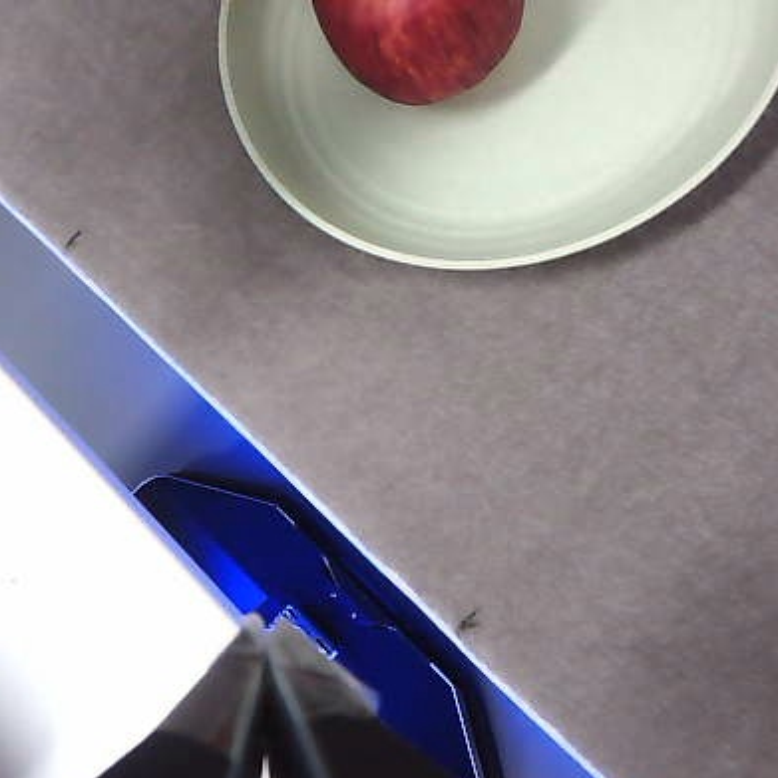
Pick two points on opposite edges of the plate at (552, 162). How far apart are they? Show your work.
Physical size ≈ 17.5 cm
Opposite edges: (237, 135), (747, 135)
Apparent size = 747 - 237 = 510 px
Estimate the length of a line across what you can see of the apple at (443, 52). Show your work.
Physical size ≈ 5.9 cm
Opposite edges: (335, 52), (506, 52)
Apparent size = 506 - 335 = 171 px
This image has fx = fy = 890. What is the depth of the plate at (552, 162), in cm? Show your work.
Depth = focal length × physical size / apparent size = 890 × 17.5 / 510 = 30.5 cm
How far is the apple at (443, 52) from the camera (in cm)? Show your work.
Depth = focal length × physical size / apparent size = 890 × 5.9 / 171 = 30.7 cm
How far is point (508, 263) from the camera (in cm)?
30.9
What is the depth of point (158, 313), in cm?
35.8
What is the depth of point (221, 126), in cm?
36.3
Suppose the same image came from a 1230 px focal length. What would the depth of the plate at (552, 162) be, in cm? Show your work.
Depth = focal length × physical size / apparent size = 1230 × 17.5 / 510 = 42.2 cm
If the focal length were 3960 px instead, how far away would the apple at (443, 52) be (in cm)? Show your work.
Depth = focal length × physical size / apparent size = 3960 × 5.9 / 171 = 136.6 cm
